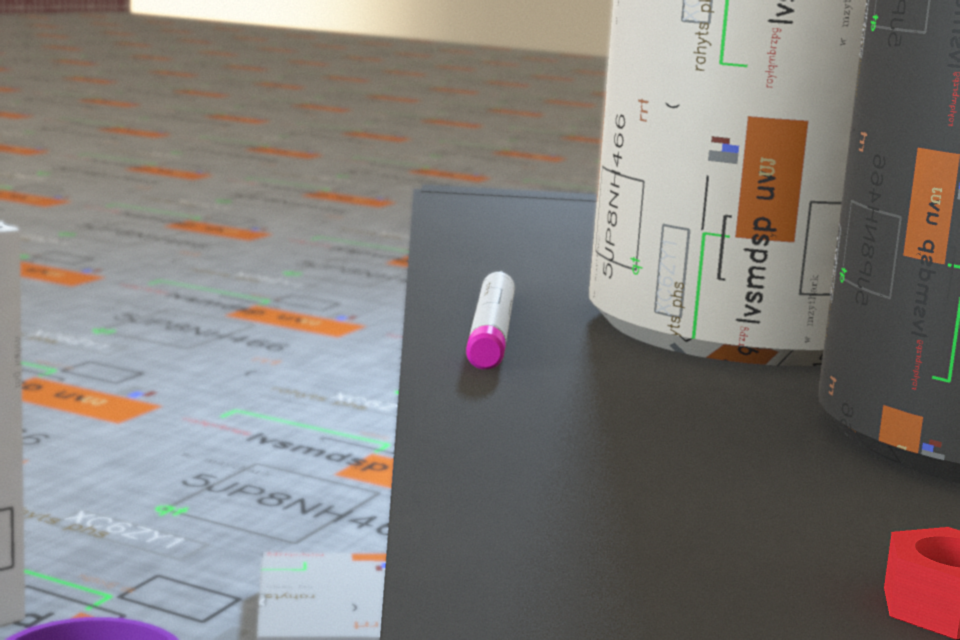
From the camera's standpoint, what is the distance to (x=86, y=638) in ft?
1.729

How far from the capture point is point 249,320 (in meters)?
1.352

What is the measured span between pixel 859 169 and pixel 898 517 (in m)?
0.074

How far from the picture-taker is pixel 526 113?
3.173 meters

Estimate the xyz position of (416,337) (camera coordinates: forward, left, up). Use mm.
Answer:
(387, 16, -5)

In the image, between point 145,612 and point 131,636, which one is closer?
point 131,636

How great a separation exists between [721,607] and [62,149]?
2171mm

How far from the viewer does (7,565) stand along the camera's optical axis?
0.737 meters

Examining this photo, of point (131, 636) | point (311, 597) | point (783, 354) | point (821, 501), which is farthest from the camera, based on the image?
point (311, 597)

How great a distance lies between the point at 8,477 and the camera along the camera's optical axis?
0.727 m

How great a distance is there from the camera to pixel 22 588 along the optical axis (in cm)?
74.6

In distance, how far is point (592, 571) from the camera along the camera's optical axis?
0.248 metres

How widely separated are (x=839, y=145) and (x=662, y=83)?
0.046 meters

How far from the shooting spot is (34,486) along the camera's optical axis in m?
0.927

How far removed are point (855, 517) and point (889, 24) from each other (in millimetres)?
98

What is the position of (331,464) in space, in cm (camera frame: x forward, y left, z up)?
(99.8, 9.9, -9.7)

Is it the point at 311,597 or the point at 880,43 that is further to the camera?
the point at 311,597

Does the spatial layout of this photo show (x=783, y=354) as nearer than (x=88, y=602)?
Yes

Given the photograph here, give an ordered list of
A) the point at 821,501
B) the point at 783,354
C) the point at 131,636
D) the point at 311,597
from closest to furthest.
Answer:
the point at 821,501 → the point at 783,354 → the point at 131,636 → the point at 311,597

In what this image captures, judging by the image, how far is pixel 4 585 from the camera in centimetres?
73.8

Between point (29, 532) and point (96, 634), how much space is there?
13.86 inches

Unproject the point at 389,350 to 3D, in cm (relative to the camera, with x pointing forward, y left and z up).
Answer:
(128.3, 7.8, -2.6)

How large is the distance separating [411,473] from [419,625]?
6.6 centimetres
